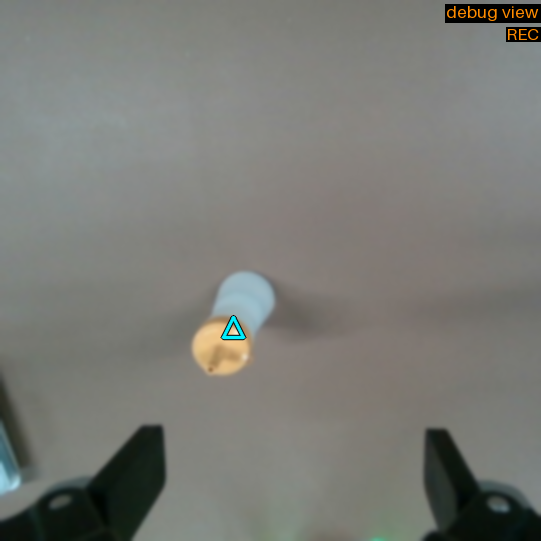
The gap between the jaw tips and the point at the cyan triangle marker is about 10.1 inches.
